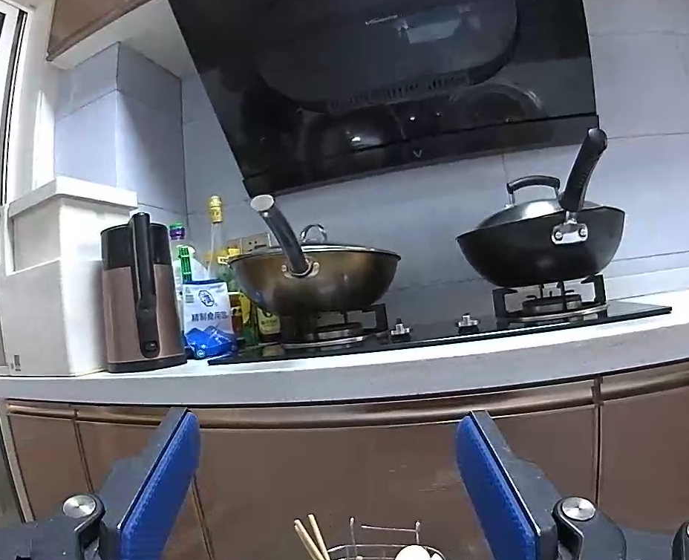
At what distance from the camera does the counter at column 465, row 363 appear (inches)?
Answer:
19.8
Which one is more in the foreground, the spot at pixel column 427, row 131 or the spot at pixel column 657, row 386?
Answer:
spot at pixel column 657, row 386
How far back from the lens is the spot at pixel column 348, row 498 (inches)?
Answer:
21.6
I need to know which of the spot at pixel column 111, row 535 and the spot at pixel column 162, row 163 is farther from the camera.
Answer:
spot at pixel column 162, row 163
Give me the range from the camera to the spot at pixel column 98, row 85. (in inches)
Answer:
40.1
